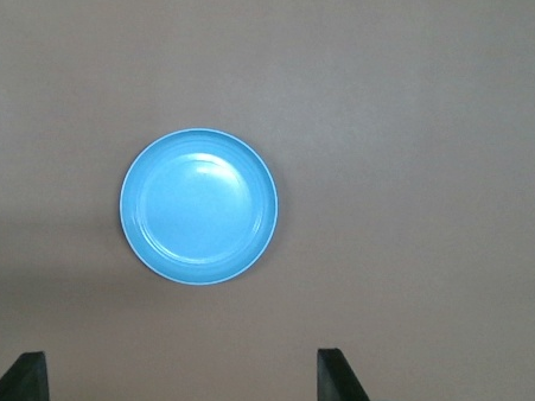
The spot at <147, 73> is 0.0 cm above the tabletop.
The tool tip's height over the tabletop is 43.6 cm.
